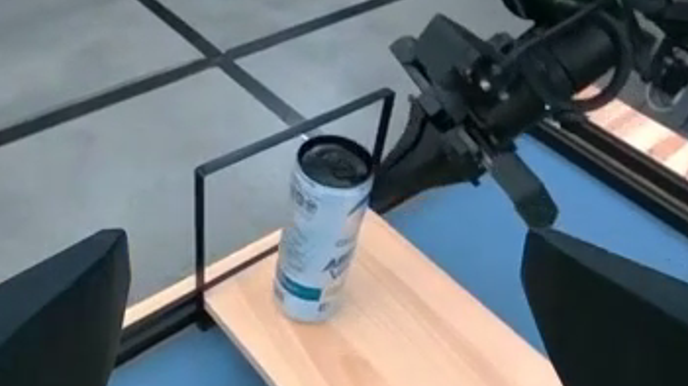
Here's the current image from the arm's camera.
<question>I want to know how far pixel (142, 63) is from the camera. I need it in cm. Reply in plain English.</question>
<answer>The range from the camera to pixel (142, 63) is 209.3 centimeters.</answer>
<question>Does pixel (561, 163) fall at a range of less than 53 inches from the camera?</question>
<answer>yes</answer>
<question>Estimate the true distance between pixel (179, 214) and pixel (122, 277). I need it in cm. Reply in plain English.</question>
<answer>As the crow flies, pixel (179, 214) to pixel (122, 277) is 158.7 centimeters.</answer>
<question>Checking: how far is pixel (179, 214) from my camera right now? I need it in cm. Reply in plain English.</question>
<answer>From where the picture was taken, pixel (179, 214) is about 163.6 centimeters away.</answer>
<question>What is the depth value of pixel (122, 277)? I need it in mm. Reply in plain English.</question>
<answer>Pixel (122, 277) lies at roughly 101 millimeters from the camera.</answer>
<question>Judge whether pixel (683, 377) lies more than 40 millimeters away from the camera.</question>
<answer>yes</answer>
